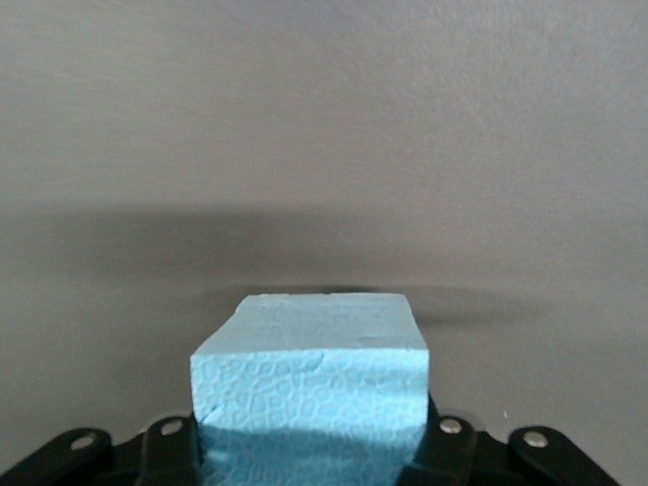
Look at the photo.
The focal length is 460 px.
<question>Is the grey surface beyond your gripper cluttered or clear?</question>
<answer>Mostly clear</answer>
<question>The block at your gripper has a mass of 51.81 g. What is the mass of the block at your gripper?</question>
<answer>The block at your gripper has a mass of 51.81 g.</answer>
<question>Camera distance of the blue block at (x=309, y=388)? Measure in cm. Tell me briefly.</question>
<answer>Looks like 11.3 cm.</answer>
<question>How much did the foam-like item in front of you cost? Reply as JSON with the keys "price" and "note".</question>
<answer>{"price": null, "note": "The price can't be told from the photo."}</answer>
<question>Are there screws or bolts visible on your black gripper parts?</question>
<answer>Yes, round metal fastener heads are visible on the black gripper parts.</answer>
